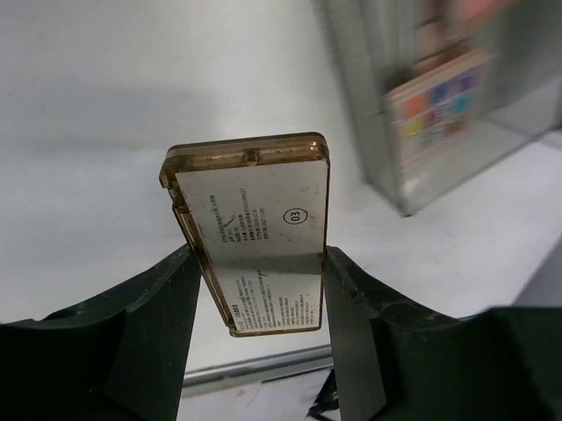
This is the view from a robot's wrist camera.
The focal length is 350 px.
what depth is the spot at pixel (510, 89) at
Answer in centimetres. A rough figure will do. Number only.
27

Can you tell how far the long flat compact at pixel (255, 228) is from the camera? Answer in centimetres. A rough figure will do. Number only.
12

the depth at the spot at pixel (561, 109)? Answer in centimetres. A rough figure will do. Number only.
24

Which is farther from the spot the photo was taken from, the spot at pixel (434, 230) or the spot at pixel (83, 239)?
spot at pixel (434, 230)

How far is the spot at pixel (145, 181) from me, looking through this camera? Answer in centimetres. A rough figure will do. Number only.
20

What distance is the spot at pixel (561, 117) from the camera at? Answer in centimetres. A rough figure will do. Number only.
24

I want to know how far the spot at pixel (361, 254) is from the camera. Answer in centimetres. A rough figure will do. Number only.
31

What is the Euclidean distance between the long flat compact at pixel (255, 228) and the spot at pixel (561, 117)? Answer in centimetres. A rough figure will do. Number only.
24

